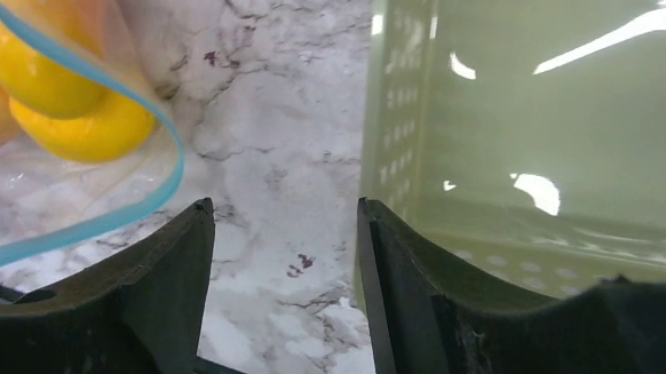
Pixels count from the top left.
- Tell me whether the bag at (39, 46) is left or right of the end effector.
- left
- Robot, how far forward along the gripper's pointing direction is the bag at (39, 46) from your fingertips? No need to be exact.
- about 6 centimeters
